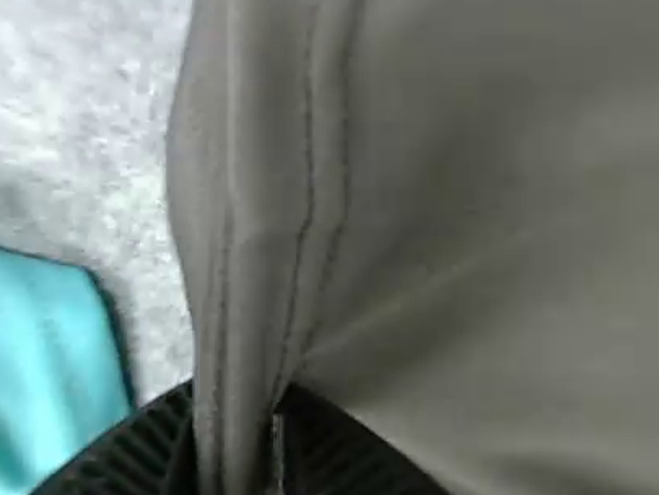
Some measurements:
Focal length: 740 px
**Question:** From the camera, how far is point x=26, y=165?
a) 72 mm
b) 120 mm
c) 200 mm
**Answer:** b) 120 mm

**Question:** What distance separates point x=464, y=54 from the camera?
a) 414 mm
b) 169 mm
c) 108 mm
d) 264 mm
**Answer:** c) 108 mm

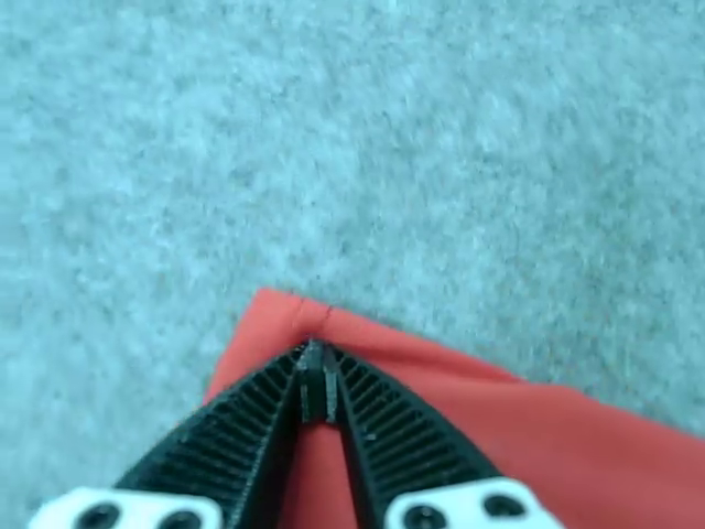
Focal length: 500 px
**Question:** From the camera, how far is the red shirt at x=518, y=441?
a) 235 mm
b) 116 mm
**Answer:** b) 116 mm

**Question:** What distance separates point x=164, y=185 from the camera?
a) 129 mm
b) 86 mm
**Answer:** a) 129 mm

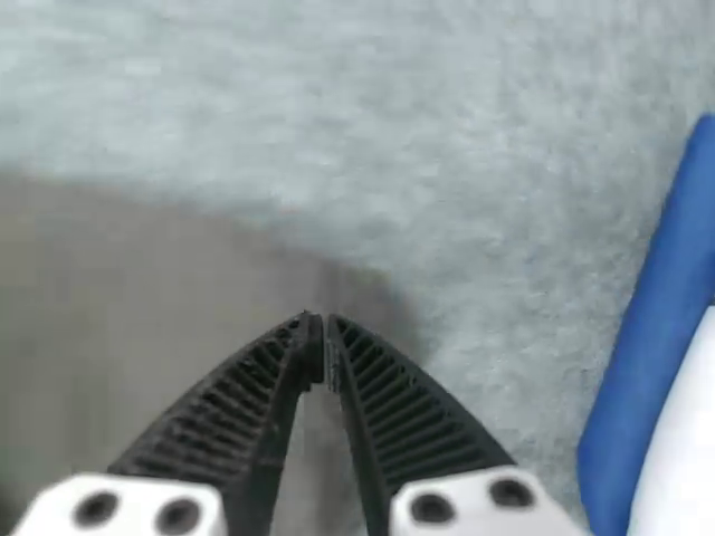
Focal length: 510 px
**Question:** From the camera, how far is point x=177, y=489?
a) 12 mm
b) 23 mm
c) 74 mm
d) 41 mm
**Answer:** c) 74 mm

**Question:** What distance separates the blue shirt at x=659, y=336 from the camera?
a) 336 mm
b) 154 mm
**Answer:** b) 154 mm

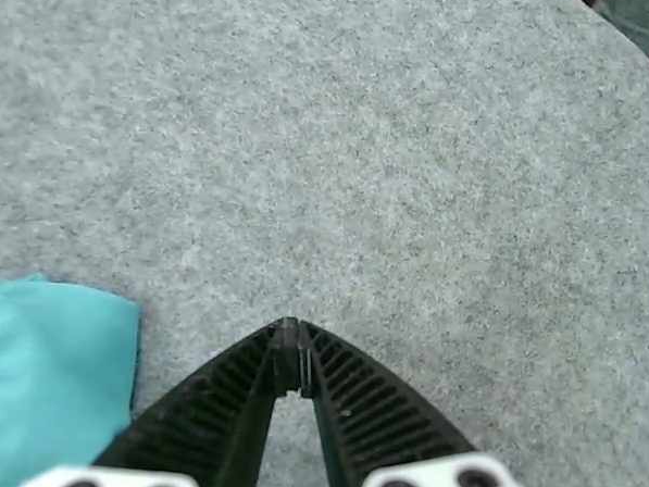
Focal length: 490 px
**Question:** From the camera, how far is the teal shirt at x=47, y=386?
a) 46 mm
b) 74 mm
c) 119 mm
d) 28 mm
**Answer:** c) 119 mm

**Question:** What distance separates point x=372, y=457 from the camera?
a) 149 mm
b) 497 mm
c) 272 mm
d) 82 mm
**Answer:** d) 82 mm

